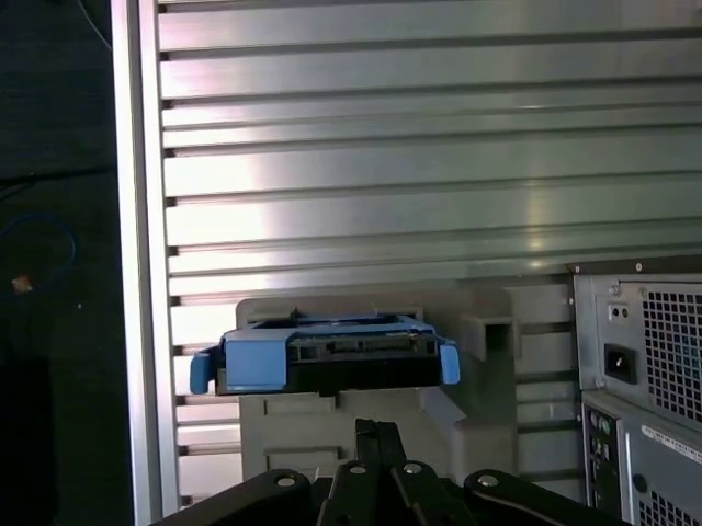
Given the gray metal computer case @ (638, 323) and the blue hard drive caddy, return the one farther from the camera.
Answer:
gray metal computer case
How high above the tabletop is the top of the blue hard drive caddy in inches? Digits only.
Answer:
6.5
